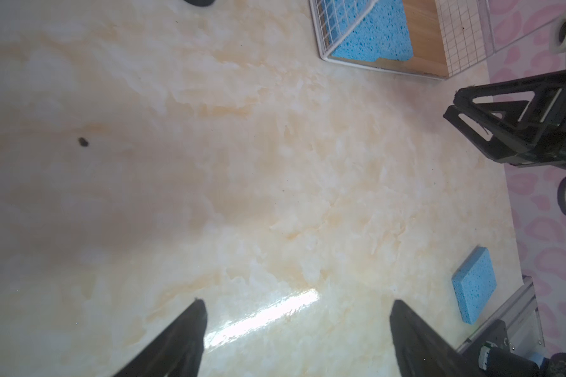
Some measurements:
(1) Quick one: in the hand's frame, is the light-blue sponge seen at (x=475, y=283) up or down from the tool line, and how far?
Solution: Down: 217mm
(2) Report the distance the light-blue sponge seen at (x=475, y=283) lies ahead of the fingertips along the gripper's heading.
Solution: 201mm
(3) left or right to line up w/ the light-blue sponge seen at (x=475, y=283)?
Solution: Right
